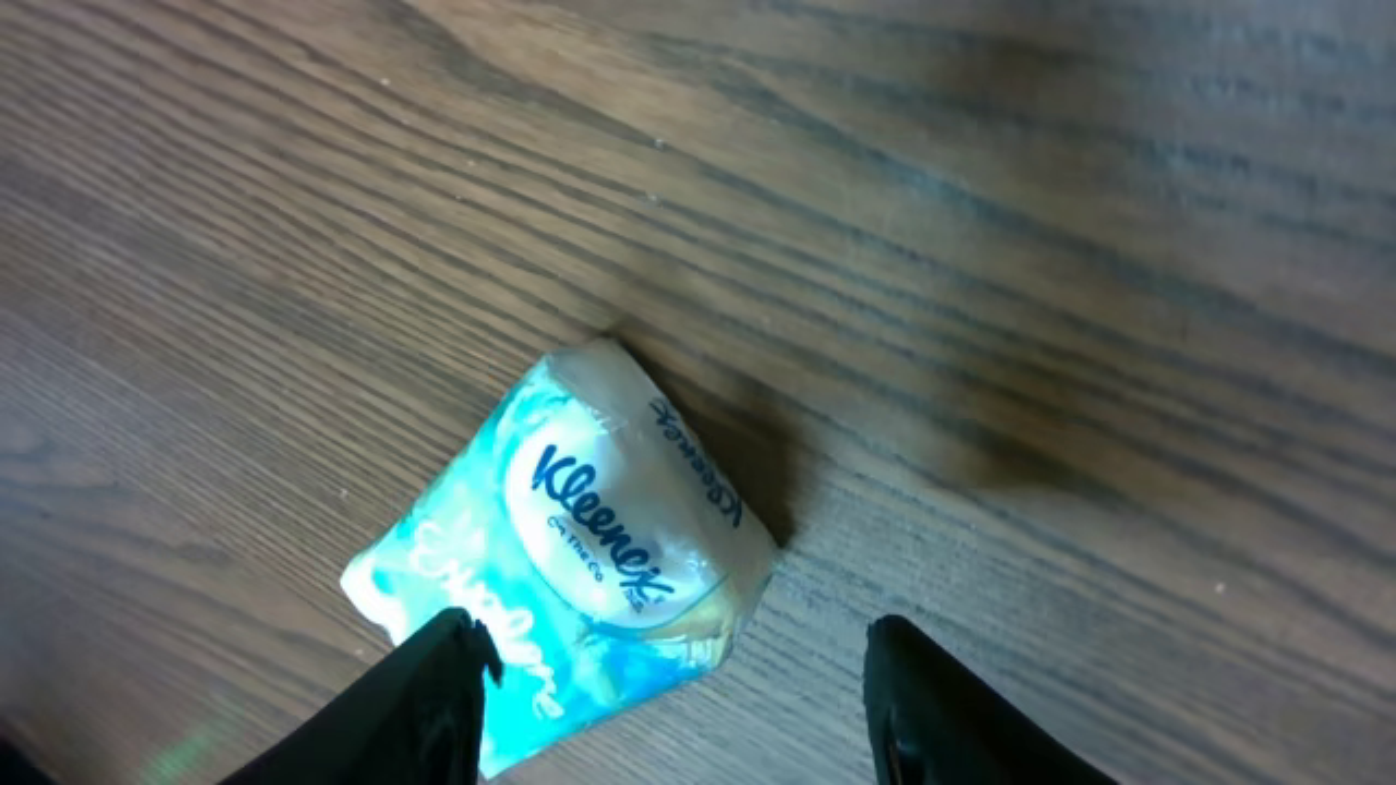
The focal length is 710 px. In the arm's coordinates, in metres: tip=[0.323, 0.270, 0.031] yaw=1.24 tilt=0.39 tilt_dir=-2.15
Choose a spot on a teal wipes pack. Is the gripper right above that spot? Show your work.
Teal wipes pack: pixel (579, 533)
Spot straight below the gripper: (737, 571)
Error right in the picture ≈ -0.023 m
Error up in the picture ≈ 0.007 m
Picture right, in the arm's axes = (cos(yaw), sin(yaw)) = (cos(1.24), sin(1.24)) = (0.325, 0.946)
Picture up, in the arm's axes = (-sin(yaw), cos(yaw)) = (-0.946, 0.325)
Move = error right × picture right + error up × picture up = -0.023 × (0.325, 0.946) + 0.007 × (-0.946, 0.325) = (-0.014, -0.019) m
Target = tip + move = (0.323, 0.270) + (-0.014, -0.019) = (0.309, 0.251) m
Distance to move = √((-0.014)² + (-0.019)²) = 0.024 m
Lined up (within 0.02 m)? 0.024 ≥ 0.02, so no
